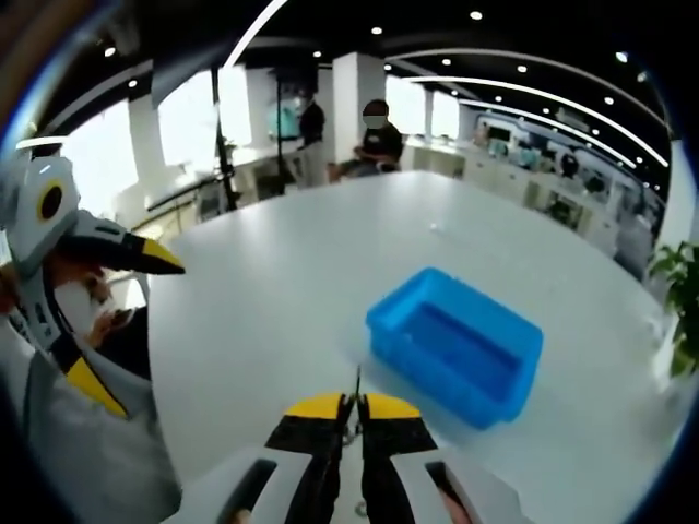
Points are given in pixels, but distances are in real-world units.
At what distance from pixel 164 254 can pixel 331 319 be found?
0.205m

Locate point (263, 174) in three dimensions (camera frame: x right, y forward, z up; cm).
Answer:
(-104.3, 238.8, 124.4)

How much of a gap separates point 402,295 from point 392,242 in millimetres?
206

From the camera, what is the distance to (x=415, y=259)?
395mm

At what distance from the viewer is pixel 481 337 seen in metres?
0.248

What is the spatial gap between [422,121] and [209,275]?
567.2 centimetres

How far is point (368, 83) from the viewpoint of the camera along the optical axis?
2.722 m

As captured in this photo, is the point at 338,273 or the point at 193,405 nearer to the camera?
the point at 193,405

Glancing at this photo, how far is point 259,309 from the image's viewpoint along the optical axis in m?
0.298

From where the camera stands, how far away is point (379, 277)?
1.156 feet

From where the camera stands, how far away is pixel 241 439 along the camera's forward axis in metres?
0.161

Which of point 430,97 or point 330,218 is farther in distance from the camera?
point 430,97

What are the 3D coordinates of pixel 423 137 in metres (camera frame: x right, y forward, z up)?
(1.647, 4.483, 3.327)

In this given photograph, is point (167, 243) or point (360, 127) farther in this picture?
point (360, 127)

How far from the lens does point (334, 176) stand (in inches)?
85.79

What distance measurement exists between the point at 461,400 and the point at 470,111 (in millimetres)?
6692

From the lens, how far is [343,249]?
0.418 metres

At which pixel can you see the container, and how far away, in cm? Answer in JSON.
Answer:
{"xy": [459, 344], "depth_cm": 24.9}
